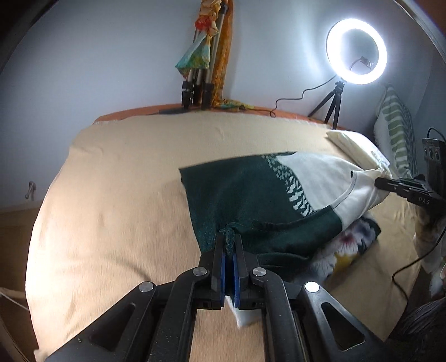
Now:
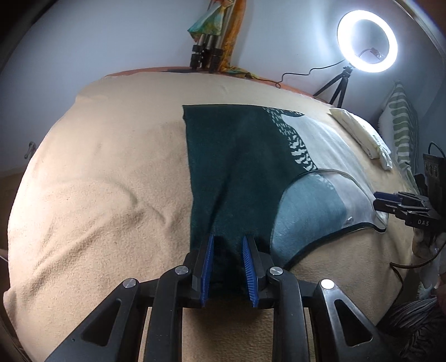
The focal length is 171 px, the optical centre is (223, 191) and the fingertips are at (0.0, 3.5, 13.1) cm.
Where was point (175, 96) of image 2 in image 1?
[170, 148]
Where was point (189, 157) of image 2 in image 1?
[194, 230]
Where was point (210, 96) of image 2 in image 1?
[206, 144]
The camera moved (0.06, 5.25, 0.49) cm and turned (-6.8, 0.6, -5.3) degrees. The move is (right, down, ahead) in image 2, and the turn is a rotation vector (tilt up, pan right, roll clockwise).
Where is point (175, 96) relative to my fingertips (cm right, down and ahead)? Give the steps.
Match in image 1: (170, 148)
Lens distortion: too large to triangulate
Depth ≈ 24.5 cm
Right of the camera ≈ -8.1 cm
Down from the camera ≈ -16.0 cm
Offset = (right, down, depth) - fingertips = (-8.1, -16.0, 24.5) - (0.0, 3.5, 13.1) = (-8.1, -19.5, 11.4) cm
Between the fingers? no
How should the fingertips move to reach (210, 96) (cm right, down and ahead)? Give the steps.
Match in image 1: (206, 144)
Lens distortion: too large to triangulate
Depth ≈ 26.4 cm
Right of the camera ≈ -2.3 cm
Down from the camera ≈ -16.6 cm
Offset = (right, down, depth) - fingertips = (-2.3, -16.6, 26.4) - (0.0, 3.5, 13.1) = (-2.3, -20.1, 13.3) cm
Between the fingers? no
